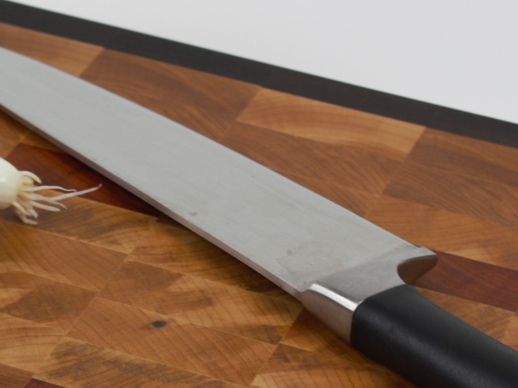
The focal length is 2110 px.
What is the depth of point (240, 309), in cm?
61.9
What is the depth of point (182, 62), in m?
0.731
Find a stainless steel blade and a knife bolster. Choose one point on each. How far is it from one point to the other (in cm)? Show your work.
Stainless steel blade: at (172, 168), depth ~ 65.5 cm
Knife bolster: at (363, 285), depth ~ 59.7 cm
Gap across the image ~ 6.2 cm
Depth gap = 65.5 - 59.7 = 5.8 cm
Distance = sqrt(gap across the image**2 + depth gap**2) = sqrt(6.2**2 + 5.8**2) = 8.5 cm
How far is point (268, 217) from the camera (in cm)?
63.2
